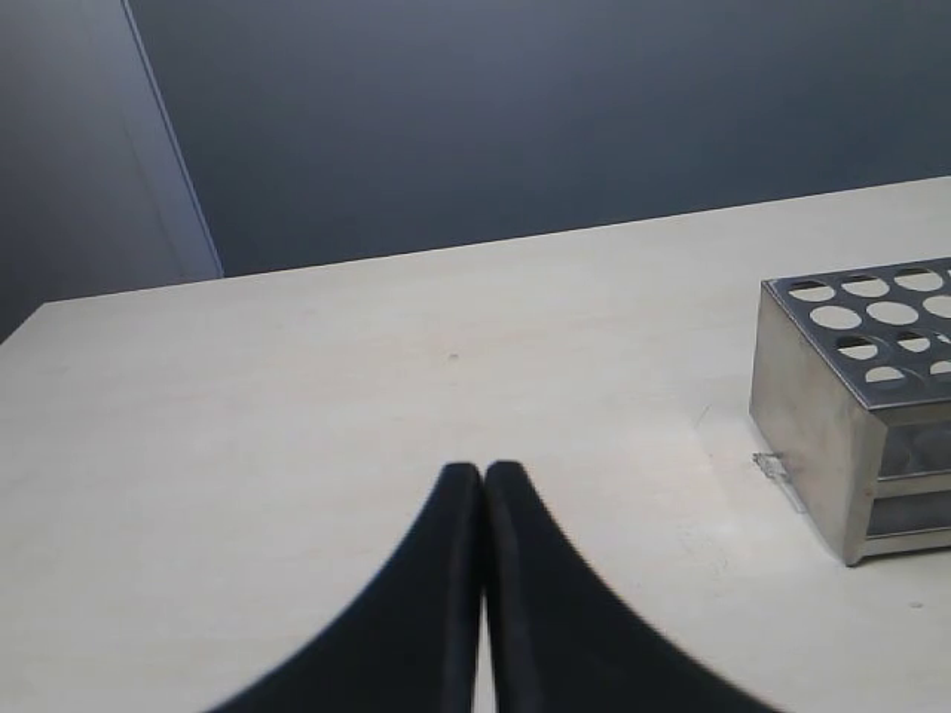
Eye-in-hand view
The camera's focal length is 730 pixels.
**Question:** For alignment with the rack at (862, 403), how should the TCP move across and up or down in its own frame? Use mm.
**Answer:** right 158 mm, then down 65 mm

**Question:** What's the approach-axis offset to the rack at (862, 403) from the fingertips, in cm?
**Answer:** approximately 17.2 cm

